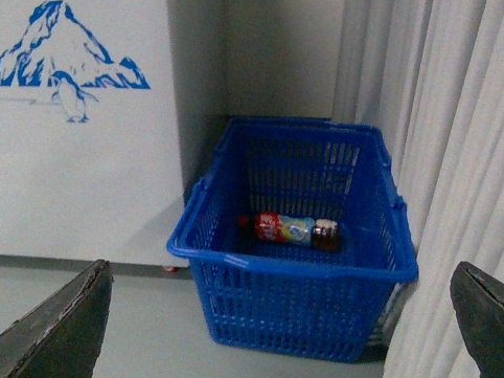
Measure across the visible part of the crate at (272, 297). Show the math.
Physical size ≈ 34.9 cm
Edges: (179, 222), (412, 250)
Apparent size = √((412 − 179)² + (250 − 222)²) = 235 px
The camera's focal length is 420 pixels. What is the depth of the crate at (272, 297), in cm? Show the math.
Distance from the camera = focal length × physical size ÷ apparent size = 420 × 34.9 ÷ 235 = 62.4 cm
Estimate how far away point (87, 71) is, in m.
0.635
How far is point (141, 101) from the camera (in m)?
0.656
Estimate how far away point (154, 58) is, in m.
0.620
